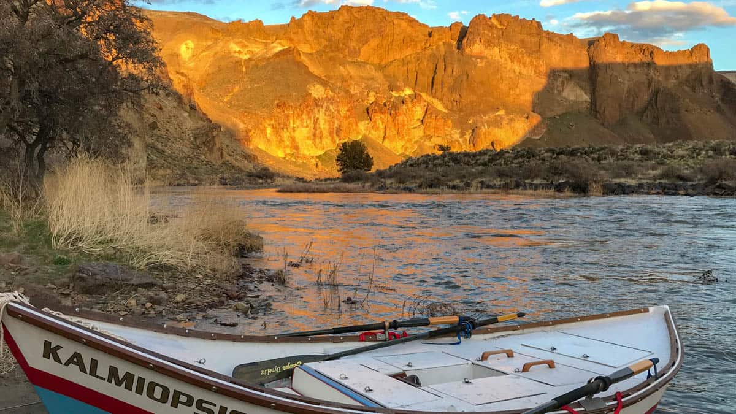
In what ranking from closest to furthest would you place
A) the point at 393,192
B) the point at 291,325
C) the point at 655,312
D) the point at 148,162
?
the point at 655,312 → the point at 291,325 → the point at 393,192 → the point at 148,162

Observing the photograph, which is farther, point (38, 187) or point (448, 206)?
point (448, 206)

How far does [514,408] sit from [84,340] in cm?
259

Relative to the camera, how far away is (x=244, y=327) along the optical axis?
7.87m

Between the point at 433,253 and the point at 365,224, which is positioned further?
the point at 365,224

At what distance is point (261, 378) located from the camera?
4.57 meters

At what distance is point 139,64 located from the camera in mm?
16734

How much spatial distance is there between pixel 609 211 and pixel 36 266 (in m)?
23.7

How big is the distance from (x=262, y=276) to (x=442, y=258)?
5149mm

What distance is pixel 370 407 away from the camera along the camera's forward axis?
3455mm

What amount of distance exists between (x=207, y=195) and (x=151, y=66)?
4.76 metres

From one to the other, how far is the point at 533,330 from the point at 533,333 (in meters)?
0.04

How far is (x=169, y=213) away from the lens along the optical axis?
48.8 ft

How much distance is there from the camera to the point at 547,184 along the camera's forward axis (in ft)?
144

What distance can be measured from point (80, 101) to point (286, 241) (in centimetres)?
659

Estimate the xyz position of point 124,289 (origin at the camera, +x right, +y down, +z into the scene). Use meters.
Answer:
(-3.38, 1.15, 8.43)

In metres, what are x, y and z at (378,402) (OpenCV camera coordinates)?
(0.06, 1.22, 3.80)

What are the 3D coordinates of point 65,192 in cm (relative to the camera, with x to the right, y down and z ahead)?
(-517, -25, 1038)

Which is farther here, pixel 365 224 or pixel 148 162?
pixel 148 162

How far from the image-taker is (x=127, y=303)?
802cm

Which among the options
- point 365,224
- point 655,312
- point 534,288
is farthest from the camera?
point 365,224

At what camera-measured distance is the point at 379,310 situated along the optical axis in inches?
364

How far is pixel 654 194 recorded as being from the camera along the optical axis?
122ft
